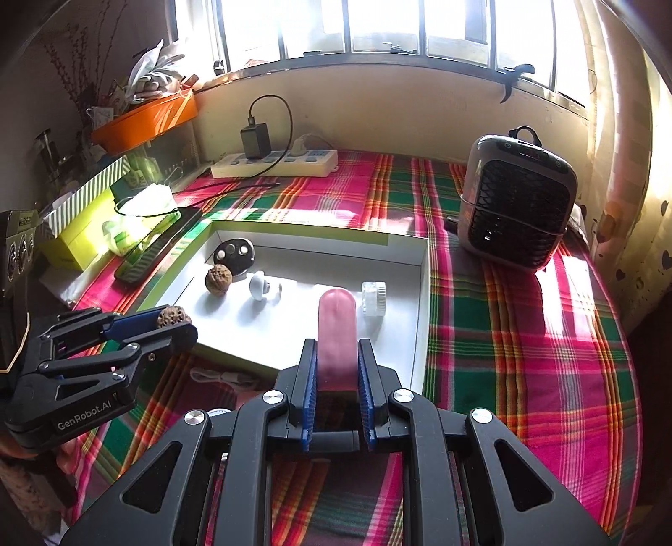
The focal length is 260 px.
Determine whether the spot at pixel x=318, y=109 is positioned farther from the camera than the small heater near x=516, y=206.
Yes
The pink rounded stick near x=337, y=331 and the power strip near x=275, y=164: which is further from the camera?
The power strip
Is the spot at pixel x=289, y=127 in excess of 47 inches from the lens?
No
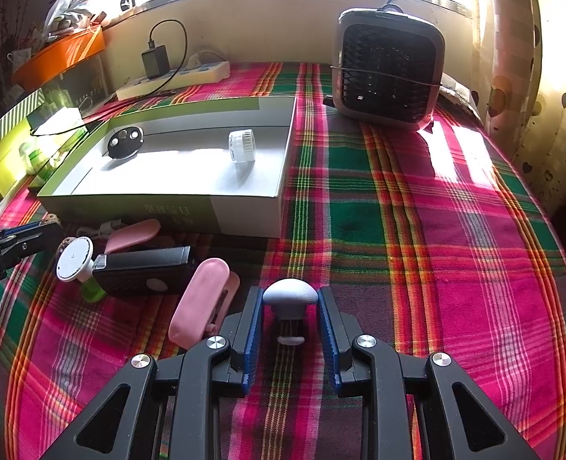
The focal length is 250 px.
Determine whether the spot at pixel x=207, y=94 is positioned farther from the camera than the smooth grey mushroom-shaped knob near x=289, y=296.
Yes
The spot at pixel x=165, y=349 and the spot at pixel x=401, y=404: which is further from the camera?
The spot at pixel x=165, y=349
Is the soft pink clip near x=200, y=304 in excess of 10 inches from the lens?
No
